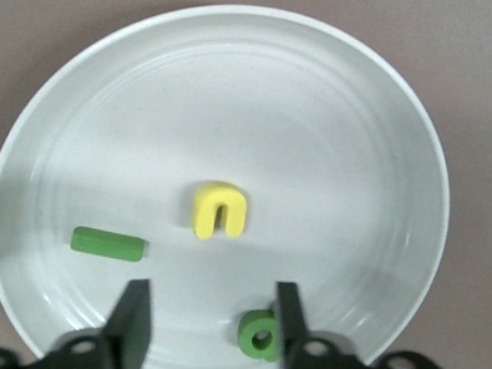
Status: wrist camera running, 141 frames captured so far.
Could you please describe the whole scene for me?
A round, pale plate sits on a brownish surface, with a few small colourful pieces on it, including a yellow arch, a green bar and a green ring. Two dark gripper fingers reach in from the bottom edge of the photo.
What offset, measured in the gripper's frame, separates the fingertips from the beige plate at <46, 146> (m)? Leave out the unit. Count right and up and forward as positive.
(-0.070, 0.051, 0.036)
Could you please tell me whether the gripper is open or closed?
The gripper is open.
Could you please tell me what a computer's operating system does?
An operating system manages a computer's hardware and lets other programs run on it.
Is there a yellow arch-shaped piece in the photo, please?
Yes, there is.
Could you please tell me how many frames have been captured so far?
So far, 141 frames have been captured.
